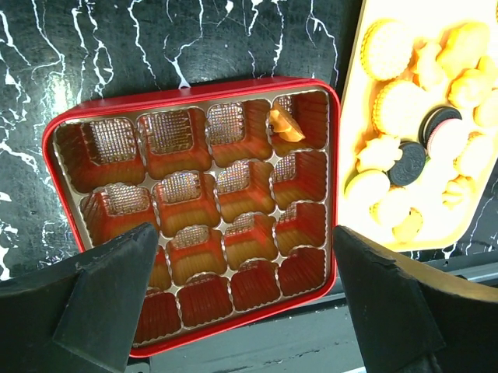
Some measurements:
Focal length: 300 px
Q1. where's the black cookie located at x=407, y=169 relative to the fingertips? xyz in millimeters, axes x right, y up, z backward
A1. [160, 40, -154]

